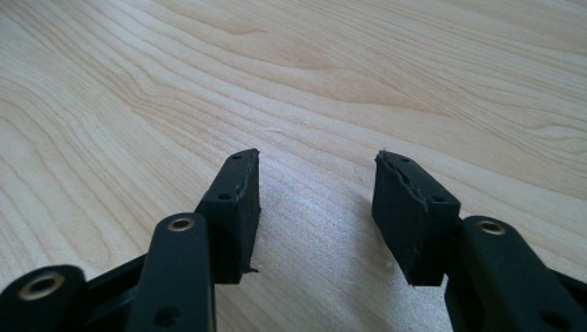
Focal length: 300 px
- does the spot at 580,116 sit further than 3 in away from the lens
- Yes
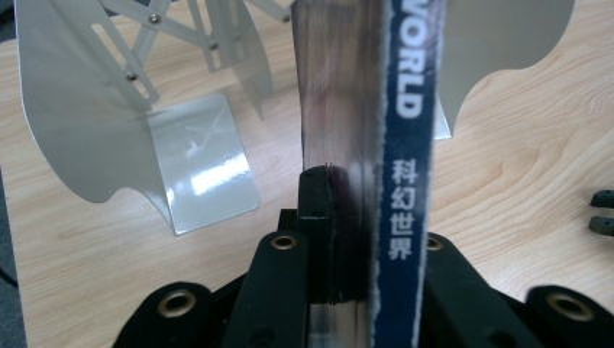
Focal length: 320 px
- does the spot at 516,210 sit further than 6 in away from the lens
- Yes
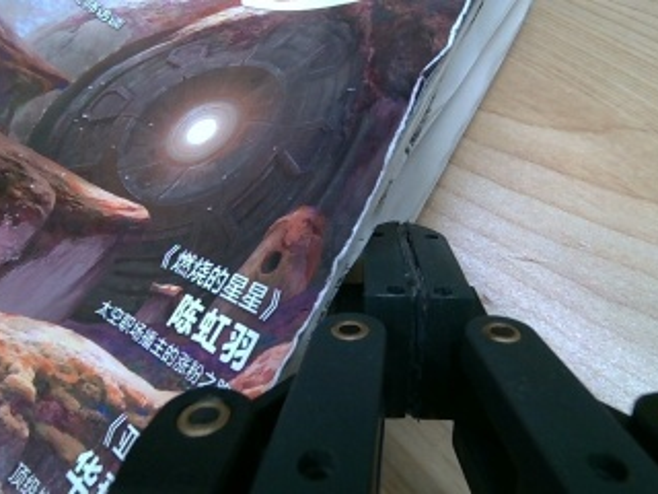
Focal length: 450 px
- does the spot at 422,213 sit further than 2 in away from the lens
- Yes
